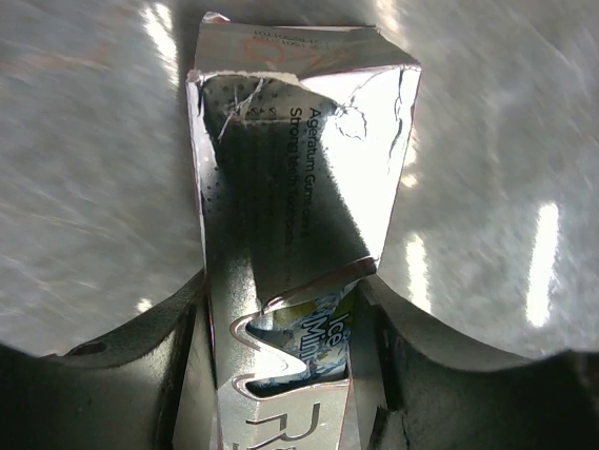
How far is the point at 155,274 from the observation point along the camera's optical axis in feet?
0.52

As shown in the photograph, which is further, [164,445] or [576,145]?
[576,145]

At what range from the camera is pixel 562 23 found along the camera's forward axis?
11.8 centimetres

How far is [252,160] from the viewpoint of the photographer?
0.09 meters

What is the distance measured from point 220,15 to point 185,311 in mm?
78

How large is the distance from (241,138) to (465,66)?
0.08 m

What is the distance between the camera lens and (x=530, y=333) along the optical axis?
0.20 m

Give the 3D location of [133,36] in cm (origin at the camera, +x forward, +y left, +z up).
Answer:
(11.1, 4.6, 5.2)

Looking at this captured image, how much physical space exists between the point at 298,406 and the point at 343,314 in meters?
0.04

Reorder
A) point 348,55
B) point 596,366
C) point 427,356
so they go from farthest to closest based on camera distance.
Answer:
point 348,55
point 427,356
point 596,366

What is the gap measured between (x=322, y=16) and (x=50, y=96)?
0.269ft

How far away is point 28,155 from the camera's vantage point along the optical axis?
0.13 metres

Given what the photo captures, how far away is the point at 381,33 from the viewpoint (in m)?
0.12

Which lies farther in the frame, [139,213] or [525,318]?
[525,318]

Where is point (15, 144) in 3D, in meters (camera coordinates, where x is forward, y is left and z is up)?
(0.125, 0.089, 0.025)

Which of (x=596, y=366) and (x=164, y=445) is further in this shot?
(x=164, y=445)

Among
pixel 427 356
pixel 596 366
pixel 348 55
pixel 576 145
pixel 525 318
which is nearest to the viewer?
pixel 596 366

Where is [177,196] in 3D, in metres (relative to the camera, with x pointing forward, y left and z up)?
(0.140, 0.042, 0.010)

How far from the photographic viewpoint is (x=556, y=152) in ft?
0.47

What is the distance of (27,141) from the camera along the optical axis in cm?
12.5

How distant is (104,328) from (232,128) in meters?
0.13

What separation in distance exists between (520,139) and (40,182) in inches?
6.31

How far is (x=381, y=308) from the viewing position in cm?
9.9
